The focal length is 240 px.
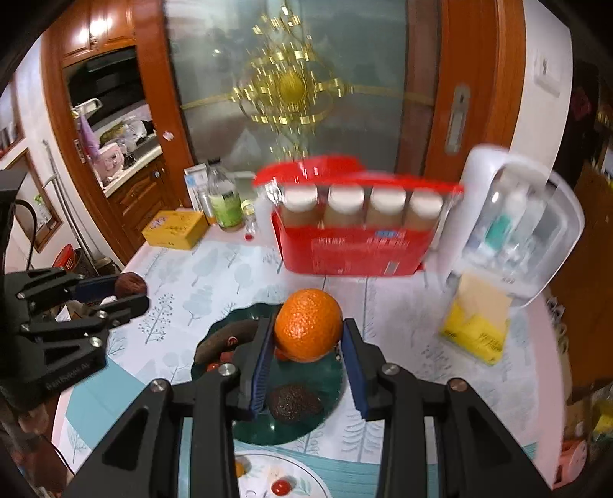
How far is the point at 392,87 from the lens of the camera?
1.162 ft

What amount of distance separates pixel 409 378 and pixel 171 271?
567 millimetres

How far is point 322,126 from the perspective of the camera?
44.7 centimetres

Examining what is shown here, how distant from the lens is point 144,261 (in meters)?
0.532

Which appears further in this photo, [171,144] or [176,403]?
[171,144]

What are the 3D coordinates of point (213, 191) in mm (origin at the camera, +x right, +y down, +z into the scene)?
(-223, -171, 505)

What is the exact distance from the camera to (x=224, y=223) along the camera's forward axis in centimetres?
55.6

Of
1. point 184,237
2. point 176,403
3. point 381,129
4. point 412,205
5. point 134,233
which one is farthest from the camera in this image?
point 134,233

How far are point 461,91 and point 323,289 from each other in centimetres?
50.4

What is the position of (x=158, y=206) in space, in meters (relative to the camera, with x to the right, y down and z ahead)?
(-1.038, -0.398, 1.353)

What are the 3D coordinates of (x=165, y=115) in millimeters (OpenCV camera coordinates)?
(-377, -394, 443)

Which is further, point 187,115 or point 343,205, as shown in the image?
point 187,115

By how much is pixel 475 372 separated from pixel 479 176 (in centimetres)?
33.4

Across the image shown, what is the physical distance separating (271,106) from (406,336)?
54.4 centimetres

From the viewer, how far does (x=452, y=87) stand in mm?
293

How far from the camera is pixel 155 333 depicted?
39.2 cm

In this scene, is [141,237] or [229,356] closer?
[229,356]

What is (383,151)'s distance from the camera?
47.2 cm

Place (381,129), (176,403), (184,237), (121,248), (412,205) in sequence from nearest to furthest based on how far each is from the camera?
(176,403) < (412,205) < (381,129) < (184,237) < (121,248)

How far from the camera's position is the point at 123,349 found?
14.25 inches

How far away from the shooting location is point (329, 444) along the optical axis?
0.872 ft

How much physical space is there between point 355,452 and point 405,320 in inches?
9.74

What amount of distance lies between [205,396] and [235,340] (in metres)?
0.315
